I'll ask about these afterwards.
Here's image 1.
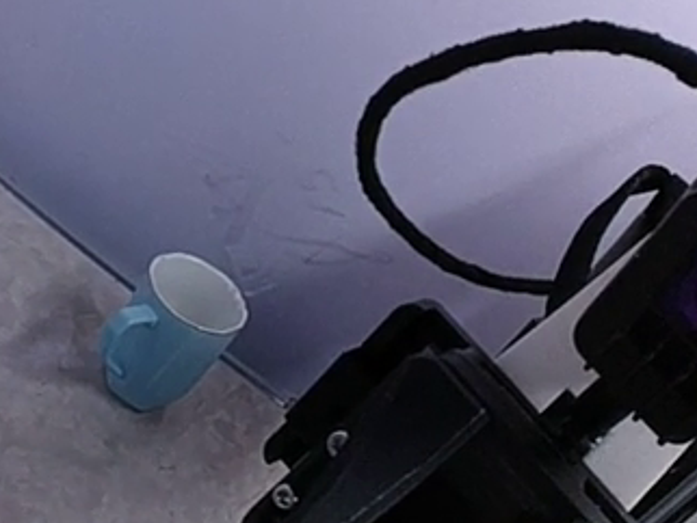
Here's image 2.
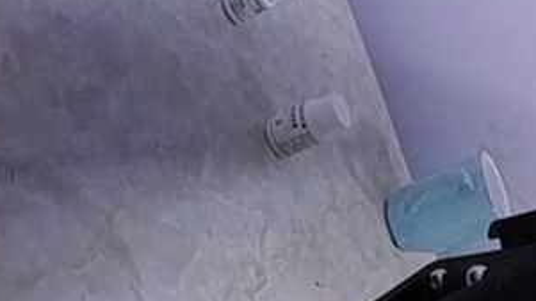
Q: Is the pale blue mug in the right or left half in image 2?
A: right
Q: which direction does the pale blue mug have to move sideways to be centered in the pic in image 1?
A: right
